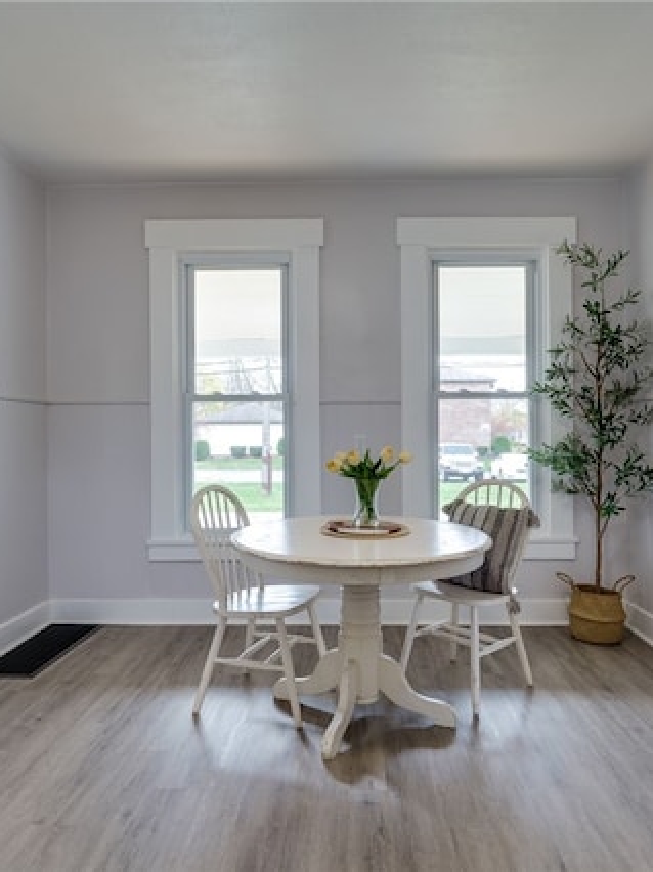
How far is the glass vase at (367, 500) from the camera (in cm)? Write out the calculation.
Endpoints: (366, 478), (365, 528)
True span ~ 21.6 cm
Span in pixels = sqrt((366 - 365)**2 + (528 - 478)**2) = 50 px
Focal length ~ 570 px
Depth = focal length * true span / span in pixels = 570 * 21.6 / 50 = 246.2 cm
